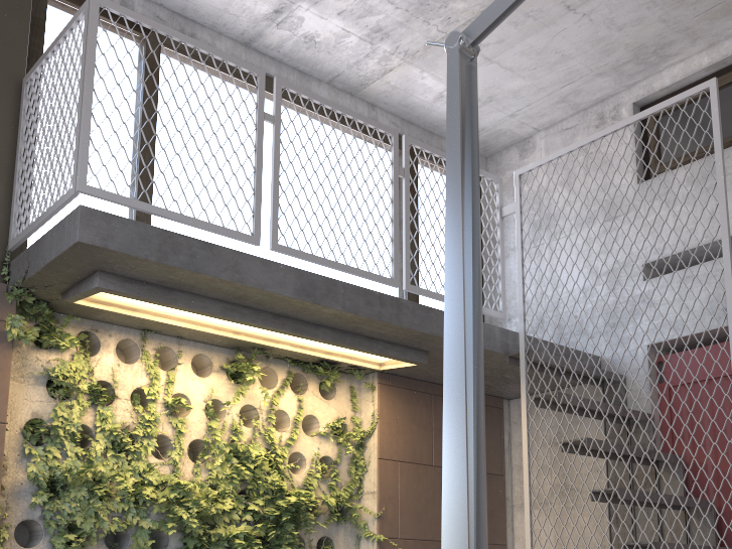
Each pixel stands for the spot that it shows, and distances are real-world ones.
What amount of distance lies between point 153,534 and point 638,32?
14.0 feet

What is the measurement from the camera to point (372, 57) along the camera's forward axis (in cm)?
614

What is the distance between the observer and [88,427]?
4591 millimetres

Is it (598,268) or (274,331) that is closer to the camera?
(274,331)

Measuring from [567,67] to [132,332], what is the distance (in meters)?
3.40

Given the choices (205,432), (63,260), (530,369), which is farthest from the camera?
(530,369)

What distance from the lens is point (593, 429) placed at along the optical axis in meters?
5.90

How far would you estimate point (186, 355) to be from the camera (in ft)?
16.7

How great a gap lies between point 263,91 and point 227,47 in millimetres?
1406

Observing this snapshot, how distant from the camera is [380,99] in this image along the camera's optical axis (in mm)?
6597

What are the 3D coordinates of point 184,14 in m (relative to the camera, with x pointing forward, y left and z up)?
(5.75, 1.10, 1.56)

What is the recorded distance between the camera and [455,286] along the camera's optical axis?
1653 mm

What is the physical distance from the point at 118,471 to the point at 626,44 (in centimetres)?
414

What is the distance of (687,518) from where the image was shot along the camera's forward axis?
5182 millimetres

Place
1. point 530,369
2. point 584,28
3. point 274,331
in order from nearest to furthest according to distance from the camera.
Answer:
point 274,331 → point 530,369 → point 584,28

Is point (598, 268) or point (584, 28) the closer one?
point (584, 28)

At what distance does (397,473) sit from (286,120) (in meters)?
2.45

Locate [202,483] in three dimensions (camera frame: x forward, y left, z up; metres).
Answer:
(4.89, 0.93, -1.17)

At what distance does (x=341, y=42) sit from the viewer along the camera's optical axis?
19.7 feet

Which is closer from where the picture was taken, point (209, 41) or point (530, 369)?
point (530, 369)

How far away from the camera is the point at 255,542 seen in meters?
4.80

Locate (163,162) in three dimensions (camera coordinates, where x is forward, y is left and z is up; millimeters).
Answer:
(5388, 1188, 641)

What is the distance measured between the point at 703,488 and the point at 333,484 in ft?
7.53
